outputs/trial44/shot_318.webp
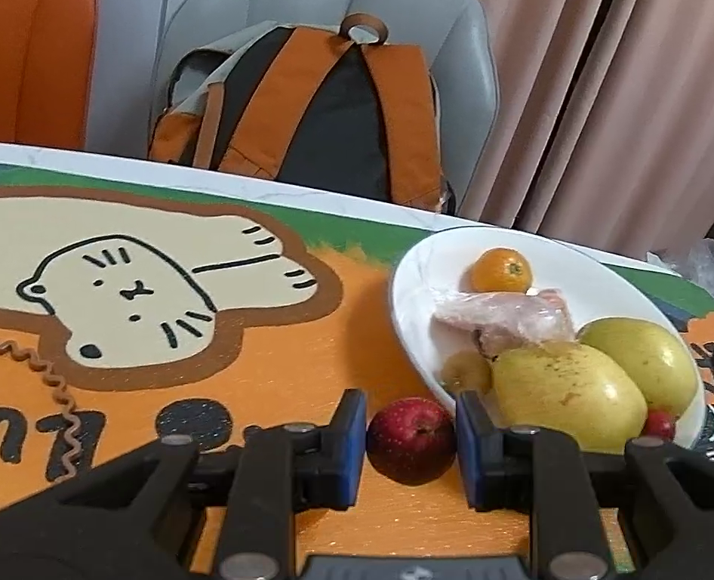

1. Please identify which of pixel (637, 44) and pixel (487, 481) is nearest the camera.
pixel (487, 481)
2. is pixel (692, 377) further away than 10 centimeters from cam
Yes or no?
Yes
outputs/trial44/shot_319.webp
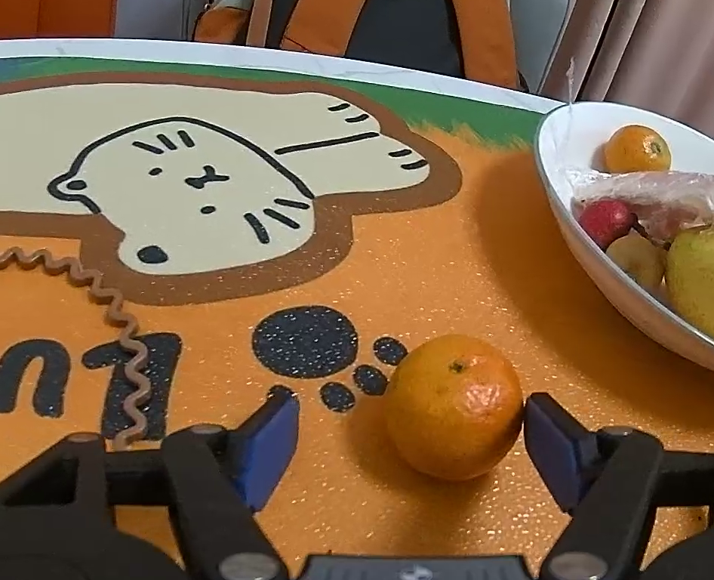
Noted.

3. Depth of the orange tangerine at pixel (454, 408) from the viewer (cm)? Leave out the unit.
15
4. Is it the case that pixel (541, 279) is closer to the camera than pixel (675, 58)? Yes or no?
Yes
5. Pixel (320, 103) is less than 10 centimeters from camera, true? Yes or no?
No
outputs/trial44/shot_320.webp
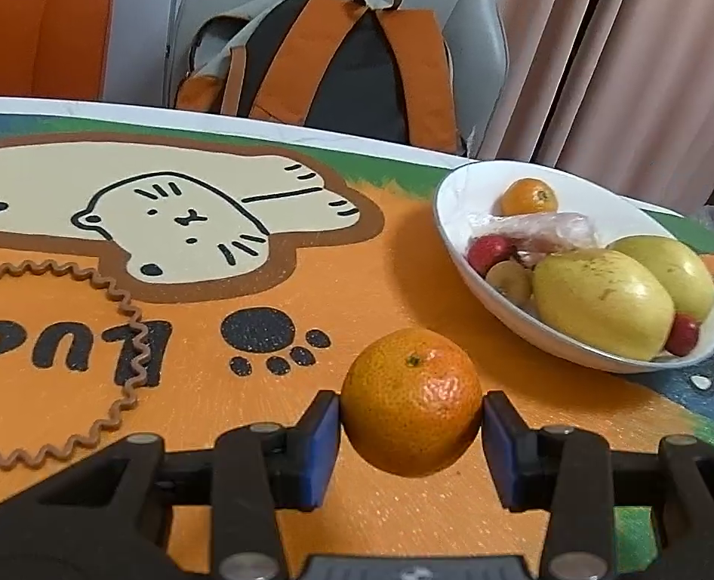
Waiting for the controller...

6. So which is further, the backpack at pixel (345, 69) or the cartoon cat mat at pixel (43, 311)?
backpack
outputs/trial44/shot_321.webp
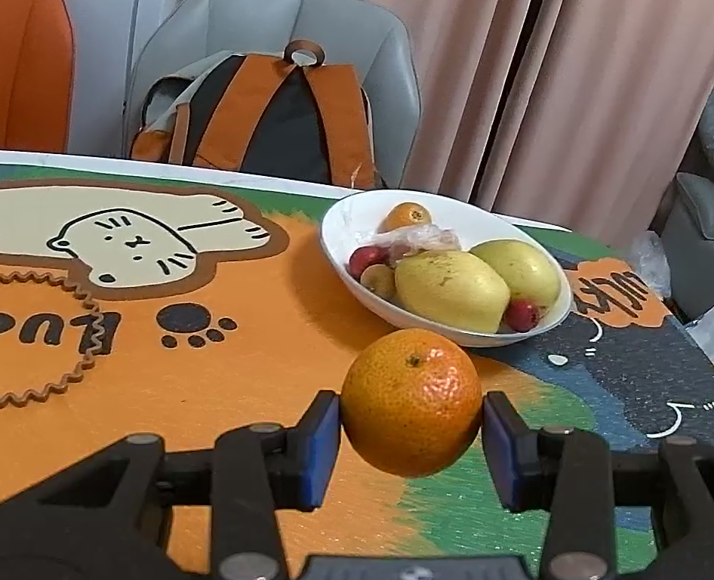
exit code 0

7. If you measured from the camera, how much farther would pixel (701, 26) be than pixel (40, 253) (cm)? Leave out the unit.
115
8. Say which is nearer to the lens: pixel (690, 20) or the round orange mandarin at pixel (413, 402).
round orange mandarin at pixel (413, 402)
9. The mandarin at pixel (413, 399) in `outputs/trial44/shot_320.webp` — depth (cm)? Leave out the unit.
13
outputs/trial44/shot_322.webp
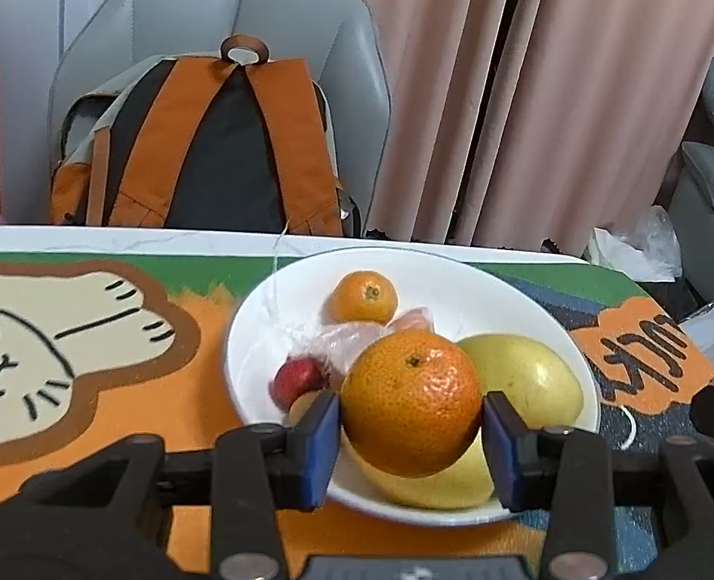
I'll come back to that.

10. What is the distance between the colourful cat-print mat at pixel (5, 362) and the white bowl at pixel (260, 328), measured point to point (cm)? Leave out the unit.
16
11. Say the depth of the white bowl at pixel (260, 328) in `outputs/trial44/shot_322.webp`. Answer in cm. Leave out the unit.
31
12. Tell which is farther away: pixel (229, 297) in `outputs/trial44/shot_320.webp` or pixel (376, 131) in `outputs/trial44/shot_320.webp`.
pixel (376, 131) in `outputs/trial44/shot_320.webp`
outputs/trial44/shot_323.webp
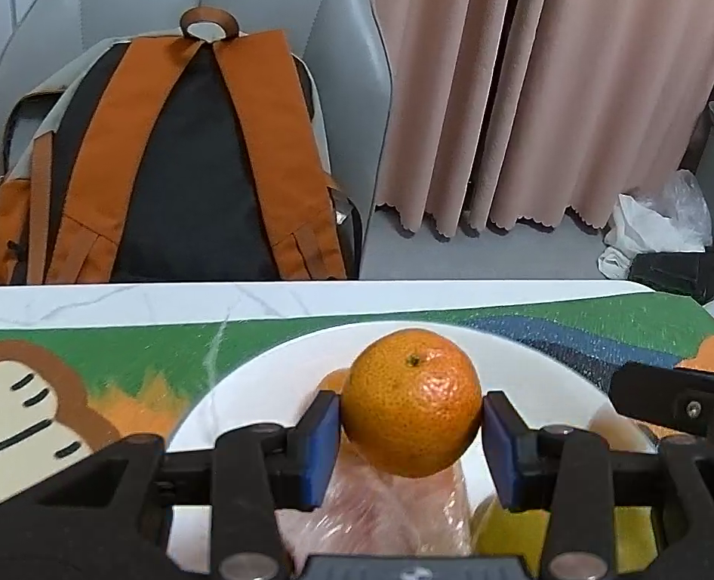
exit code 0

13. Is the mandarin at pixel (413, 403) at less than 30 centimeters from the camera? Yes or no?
Yes
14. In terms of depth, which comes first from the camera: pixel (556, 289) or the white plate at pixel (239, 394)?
white plate at pixel (239, 394)
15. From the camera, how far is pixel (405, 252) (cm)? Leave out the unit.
160
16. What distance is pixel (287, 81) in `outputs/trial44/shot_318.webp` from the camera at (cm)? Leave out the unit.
64
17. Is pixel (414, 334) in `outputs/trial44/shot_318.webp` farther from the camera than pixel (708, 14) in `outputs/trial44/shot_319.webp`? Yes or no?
No
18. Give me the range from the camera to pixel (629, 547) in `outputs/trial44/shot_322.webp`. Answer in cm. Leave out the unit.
25
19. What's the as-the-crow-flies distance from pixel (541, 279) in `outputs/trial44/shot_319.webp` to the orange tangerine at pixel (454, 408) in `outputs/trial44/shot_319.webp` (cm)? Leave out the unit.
11
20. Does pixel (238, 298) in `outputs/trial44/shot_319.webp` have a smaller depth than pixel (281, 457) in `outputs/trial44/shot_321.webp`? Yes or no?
No
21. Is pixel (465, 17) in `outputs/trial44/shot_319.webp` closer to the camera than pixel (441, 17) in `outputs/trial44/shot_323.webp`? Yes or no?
Yes
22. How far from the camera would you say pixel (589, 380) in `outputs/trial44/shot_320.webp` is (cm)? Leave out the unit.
30
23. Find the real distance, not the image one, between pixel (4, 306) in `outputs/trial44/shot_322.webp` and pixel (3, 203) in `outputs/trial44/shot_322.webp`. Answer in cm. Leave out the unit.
76
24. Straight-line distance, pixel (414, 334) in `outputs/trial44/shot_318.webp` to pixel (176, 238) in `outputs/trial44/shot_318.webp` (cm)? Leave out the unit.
17
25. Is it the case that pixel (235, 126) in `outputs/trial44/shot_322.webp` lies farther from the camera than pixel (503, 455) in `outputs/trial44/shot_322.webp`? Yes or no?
Yes
